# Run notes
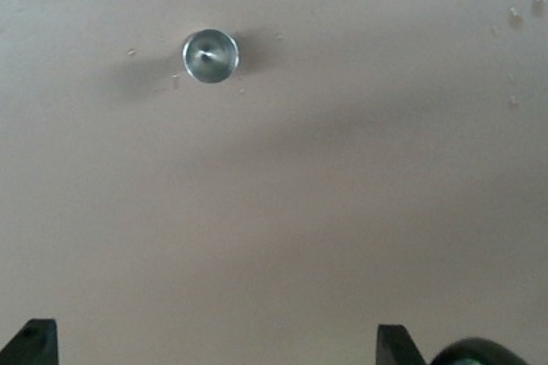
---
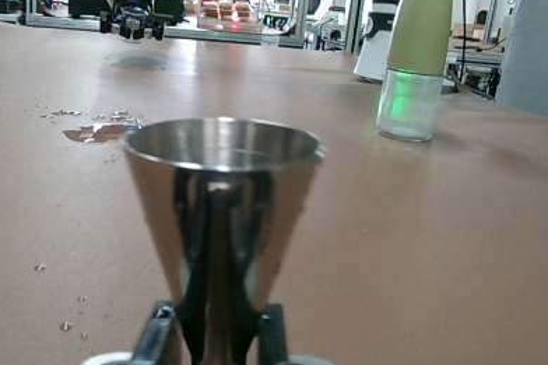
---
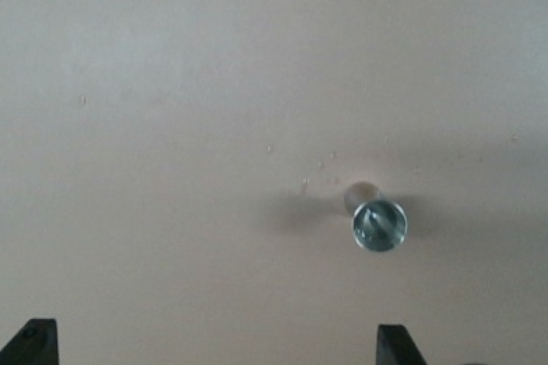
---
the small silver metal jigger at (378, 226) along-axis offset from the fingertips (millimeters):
312
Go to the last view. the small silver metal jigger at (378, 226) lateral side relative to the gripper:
right
